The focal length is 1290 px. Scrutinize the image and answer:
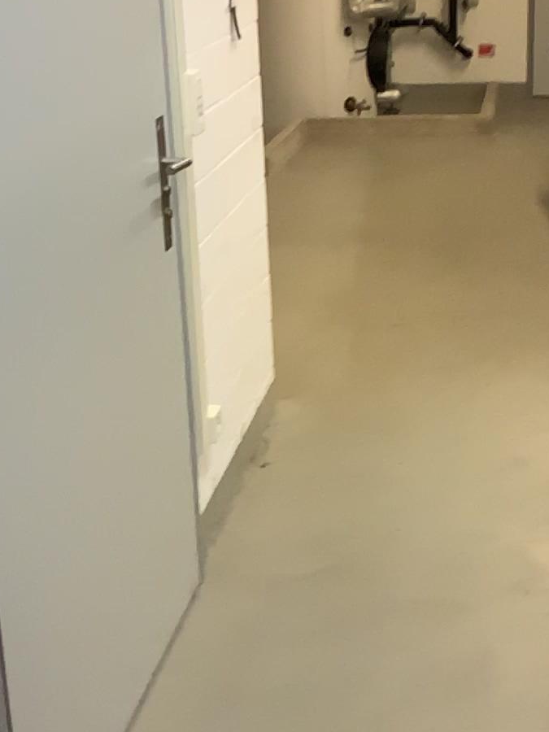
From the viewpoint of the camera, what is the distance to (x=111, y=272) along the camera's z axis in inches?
90.1

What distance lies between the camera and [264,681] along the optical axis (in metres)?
2.64

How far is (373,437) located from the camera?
372 centimetres

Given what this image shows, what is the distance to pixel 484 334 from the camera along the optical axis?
4471mm

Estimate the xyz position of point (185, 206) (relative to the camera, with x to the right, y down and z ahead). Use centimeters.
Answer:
(-19, -34, 273)

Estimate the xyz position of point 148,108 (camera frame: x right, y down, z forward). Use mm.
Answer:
(-240, -489, 2446)

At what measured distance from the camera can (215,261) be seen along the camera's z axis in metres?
3.10

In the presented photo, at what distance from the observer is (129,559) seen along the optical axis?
96.9 inches

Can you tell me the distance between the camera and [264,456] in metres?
3.64

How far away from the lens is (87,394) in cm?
221

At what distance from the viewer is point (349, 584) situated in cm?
298
